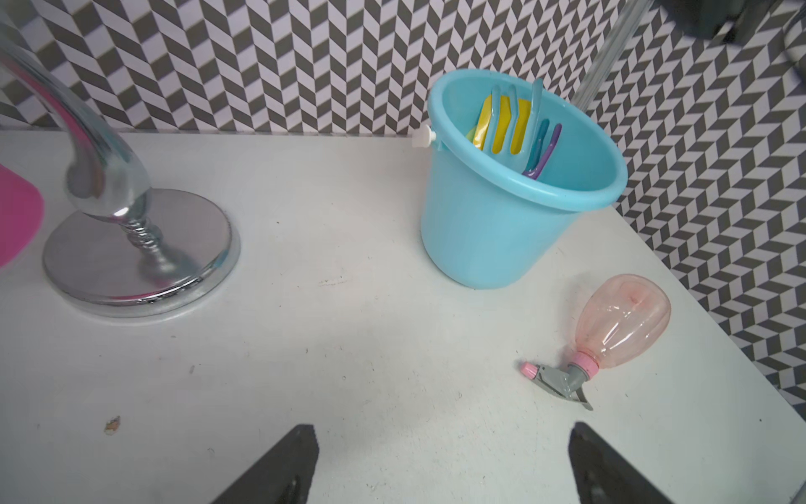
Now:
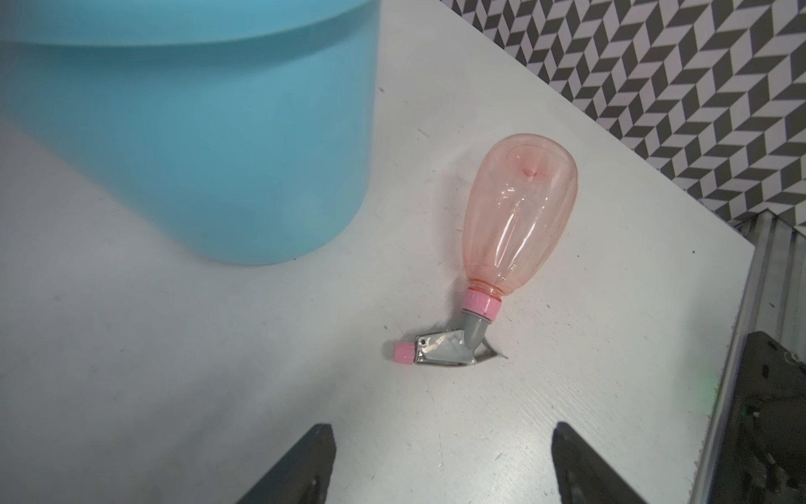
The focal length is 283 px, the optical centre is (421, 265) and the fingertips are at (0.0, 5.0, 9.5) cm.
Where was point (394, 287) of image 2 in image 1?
[526, 331]
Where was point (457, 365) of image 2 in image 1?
[558, 395]
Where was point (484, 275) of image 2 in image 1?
[591, 347]
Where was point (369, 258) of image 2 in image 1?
[514, 307]
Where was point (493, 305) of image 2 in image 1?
[594, 367]
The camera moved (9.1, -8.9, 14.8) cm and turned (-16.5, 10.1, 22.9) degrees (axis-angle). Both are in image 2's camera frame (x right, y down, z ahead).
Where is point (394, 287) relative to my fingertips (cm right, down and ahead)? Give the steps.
Match in image 1: (526, 331)
Lens distortion: small
Without the rotation = (526, 331) rotated by (16.5, -10.1, -22.9) degrees = (473, 215)
Shift in x = 473 - 394 = 79 px
Pixels from centre = 473 - 421 = 52 px
Depth = (focal length * move right - pixels from centre * move ahead) / shift = (283 * 9.1 - 52 * 14.8) / 79 = (2575.3 - 769.6) / 79 = 1805.7 / 79 = 22.9 cm
Right of the camera = (x - centre x) * depth / focal length = (394 - 421) * 22.9 / 283 = -2.2 cm
Down from the camera = (y - centre y) * depth / focal length = (287 - 265) * 22.9 / 283 = 1.8 cm
Offset = (right, down, depth) - fingertips = (-2.2, 1.8, 22.9) - (0.0, 5.0, 9.5) = (-2.2, -3.2, 13.4) cm
Between the fingers? no
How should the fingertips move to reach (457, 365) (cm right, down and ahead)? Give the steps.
Match in image 1: (558, 395)
Lens distortion: small
Without the rotation = (558, 395) rotated by (16.5, -10.1, -22.9) degrees = (515, 257)
Shift in y = 257 - 365 = -108 px
Pixels from centre = 257 - 265 = -8 px
Depth = (focal length * move down - pixels from centre * move ahead) / shift = (283 * (-8.9) - (-8) * 14.8) / (-108) = (-2518.7 - (-118.4)) / (-108) = -2400.3 / (-108) = 22.2 cm
Right of the camera ~ 2.7 cm
Down from the camera ~ 7.3 cm
Offset = (right, down, depth) - fingertips = (2.7, 7.3, 22.2) - (0.0, 5.0, 9.5) = (2.7, 2.3, 12.7) cm
Between the fingers? no
